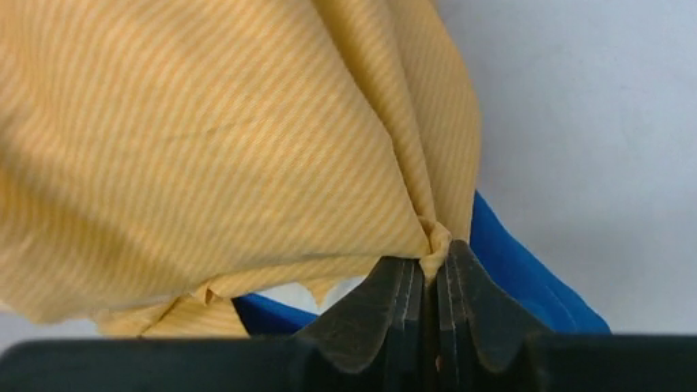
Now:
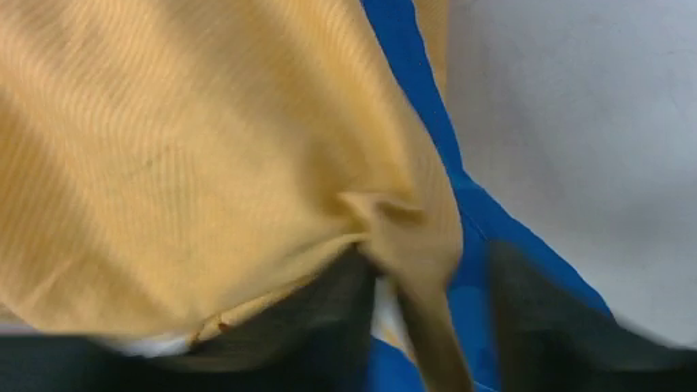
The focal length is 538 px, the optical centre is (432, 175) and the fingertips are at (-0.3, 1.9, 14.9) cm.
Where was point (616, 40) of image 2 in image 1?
[577, 71]
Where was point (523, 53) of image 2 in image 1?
[491, 72]
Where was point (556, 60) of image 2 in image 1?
[522, 82]
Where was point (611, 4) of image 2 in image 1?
[574, 39]
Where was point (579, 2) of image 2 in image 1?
[546, 32]
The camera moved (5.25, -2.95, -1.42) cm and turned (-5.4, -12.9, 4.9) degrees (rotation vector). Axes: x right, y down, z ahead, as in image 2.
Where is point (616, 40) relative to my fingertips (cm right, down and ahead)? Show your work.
Same point in image 1: (577, 71)
Lens distortion: small
With the camera's turn undone = (577, 71) rotated by (5.4, 12.9, -4.9) degrees = (710, -14)
Parallax in x = 710 − 616 = 94 px
Pixels from centre = 710 − 432 = 278 px
Depth = (focal length × move right − pixels from centre × move ahead) / parallax = (538 × 5.25 − 278 × (-1.42)) / 94 = (2824.5 − (-394.76)) / 94 = 3219.26 / 94 = 34.2 cm
Right of the camera = (x − centre x) × depth / focal length = (616 − 432) × 34.2 / 538 = 11.7 cm
Down from the camera = (y − centre y) × depth / focal length = (40 − 175) × 34.2 / 538 = -8.6 cm
Offset = (right, down, depth) − fingertips = (11.7, -8.6, 34.2) − (-0.3, 1.9, 14.9) = (12.0, -10.5, 19.3) cm
Between the fingers? no
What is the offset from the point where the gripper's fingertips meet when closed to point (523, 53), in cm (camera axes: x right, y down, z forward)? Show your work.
Same point in image 1: (491, 72)
Lens distortion: small
With the camera's turn undone = (491, 72) rotated by (5.4, 12.9, -4.9) degrees = (610, 1)
Parallax in x = 610 − 523 = 87 px
Pixels from centre = 610 − 432 = 178 px
Depth = (focal length × move right − pixels from centre × move ahead) / parallax = (538 × 5.25 − 178 × (-1.42)) / 87 = (2824.5 − (-252.76)) / 87 = 3077.26 / 87 = 35.4 cm
Right of the camera = (x − centre x) × depth / focal length = (523 − 432) × 35.4 / 538 = 6.0 cm
Down from the camera = (y − centre y) × depth / focal length = (53 − 175) × 35.4 / 538 = -8.0 cm
Offset = (right, down, depth) − fingertips = (6.0, -8.0, 35.4) − (-0.3, 1.9, 14.9) = (6.3, -9.9, 20.5) cm
Between the fingers? no
